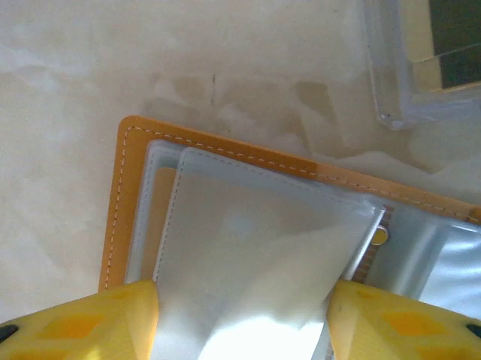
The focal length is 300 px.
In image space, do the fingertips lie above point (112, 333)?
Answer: yes
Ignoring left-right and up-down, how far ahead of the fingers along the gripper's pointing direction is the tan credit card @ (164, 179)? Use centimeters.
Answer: 0.7cm
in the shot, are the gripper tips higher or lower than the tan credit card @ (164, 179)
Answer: lower
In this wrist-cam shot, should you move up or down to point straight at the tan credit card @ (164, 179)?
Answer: up
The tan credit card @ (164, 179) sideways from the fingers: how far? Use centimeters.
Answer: 2.2cm left
